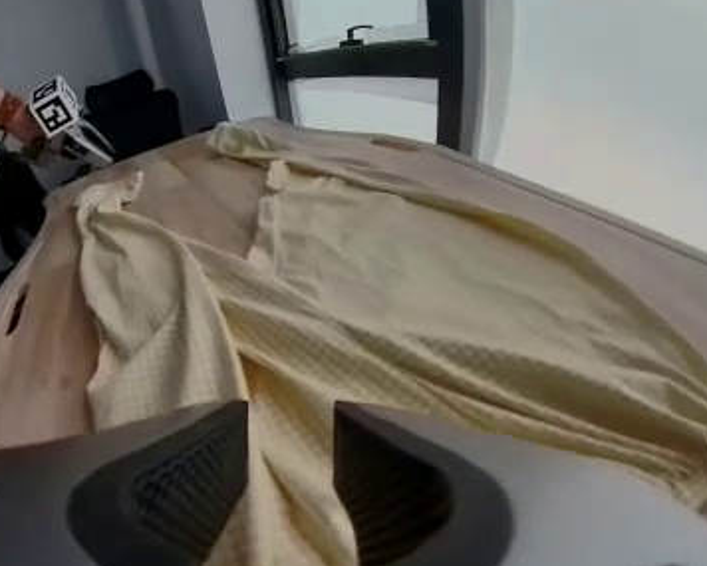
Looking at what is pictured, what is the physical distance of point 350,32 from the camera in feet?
2.835

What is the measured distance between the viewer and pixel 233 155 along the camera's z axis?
1.915 feet

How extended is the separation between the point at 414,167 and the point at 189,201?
0.365 meters

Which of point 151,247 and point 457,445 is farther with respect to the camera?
point 151,247

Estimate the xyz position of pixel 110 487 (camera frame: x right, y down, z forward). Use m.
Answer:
(-0.047, 0.044, 0.043)

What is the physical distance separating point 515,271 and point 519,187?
19.6cm

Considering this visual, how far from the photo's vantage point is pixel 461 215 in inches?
13.43

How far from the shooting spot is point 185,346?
0.194 metres

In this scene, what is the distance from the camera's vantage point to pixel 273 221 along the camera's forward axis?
33.2 centimetres

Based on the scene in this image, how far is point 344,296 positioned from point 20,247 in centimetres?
171.1

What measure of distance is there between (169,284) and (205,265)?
0.041m

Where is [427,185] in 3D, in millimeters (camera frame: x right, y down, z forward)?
(105, -132, 403)

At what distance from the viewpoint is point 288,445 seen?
0.156 metres

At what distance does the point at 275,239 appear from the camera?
0.997 feet

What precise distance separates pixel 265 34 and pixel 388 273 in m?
1.385

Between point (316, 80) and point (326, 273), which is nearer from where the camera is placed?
point (326, 273)

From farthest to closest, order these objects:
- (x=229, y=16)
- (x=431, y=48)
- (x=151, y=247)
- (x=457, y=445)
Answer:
1. (x=229, y=16)
2. (x=431, y=48)
3. (x=151, y=247)
4. (x=457, y=445)

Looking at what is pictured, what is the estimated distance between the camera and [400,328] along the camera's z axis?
220 millimetres

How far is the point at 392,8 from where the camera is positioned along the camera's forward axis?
721 millimetres

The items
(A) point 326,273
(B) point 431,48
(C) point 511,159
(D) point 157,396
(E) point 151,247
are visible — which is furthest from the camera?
(C) point 511,159

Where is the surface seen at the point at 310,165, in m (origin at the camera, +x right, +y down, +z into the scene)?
(-0.065, -0.190, 0.457)

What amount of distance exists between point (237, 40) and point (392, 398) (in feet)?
4.753

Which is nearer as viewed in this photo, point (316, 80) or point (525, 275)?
point (525, 275)
